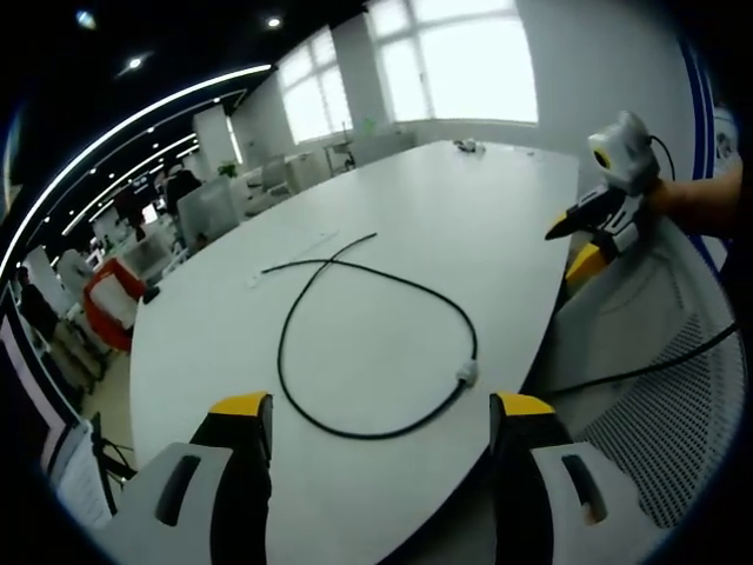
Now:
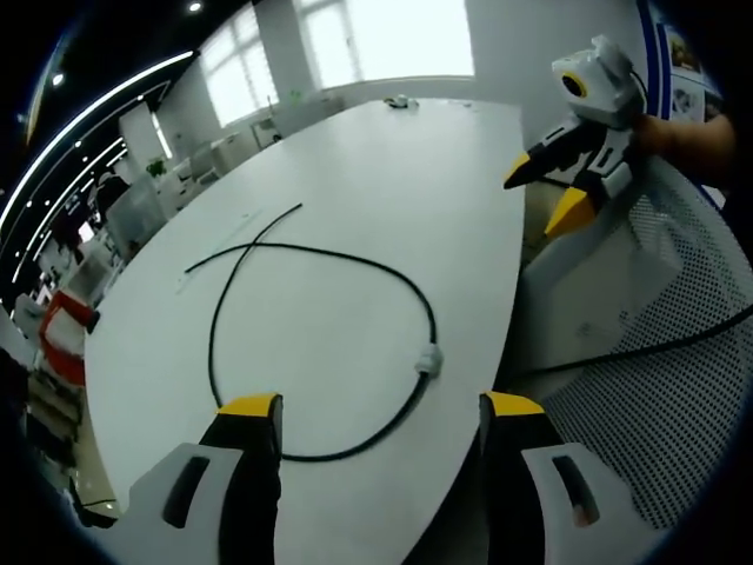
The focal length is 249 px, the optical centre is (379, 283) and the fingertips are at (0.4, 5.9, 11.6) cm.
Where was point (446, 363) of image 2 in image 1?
[482, 376]
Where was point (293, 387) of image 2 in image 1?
[351, 381]
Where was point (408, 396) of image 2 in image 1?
[447, 397]
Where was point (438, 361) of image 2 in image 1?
[475, 374]
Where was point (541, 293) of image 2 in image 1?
[574, 325]
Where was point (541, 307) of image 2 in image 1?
[572, 337]
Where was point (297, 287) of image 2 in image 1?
[367, 303]
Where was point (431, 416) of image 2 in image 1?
[462, 415]
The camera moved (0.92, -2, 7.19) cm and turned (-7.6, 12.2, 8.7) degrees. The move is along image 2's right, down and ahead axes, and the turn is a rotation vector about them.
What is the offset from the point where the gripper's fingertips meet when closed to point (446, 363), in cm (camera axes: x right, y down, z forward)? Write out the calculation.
In image 1: (482, 376)
Lens distortion: too large to triangulate
Depth by eye ≈ 24.3 cm
Right of the camera ≈ 7.0 cm
Down from the camera ≈ 8.3 cm
From the fingertips = (right, down, depth) - fingertips = (7.0, 8.3, 24.3) - (0.4, 5.9, 11.6) = (6.6, 2.4, 12.7) cm
Is that point where the fingertips would close? no
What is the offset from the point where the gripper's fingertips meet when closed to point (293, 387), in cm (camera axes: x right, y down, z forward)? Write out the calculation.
In image 1: (351, 381)
Lens distortion: too large to triangulate
Depth by eye ≈ 24.9 cm
Right of the camera ≈ -9.6 cm
Down from the camera ≈ 11.7 cm
From the fingertips = (right, down, depth) - fingertips = (-9.6, 11.7, 24.9) - (0.4, 5.9, 11.6) = (-10.0, 5.8, 13.3) cm
Is that point where the fingertips would close? no
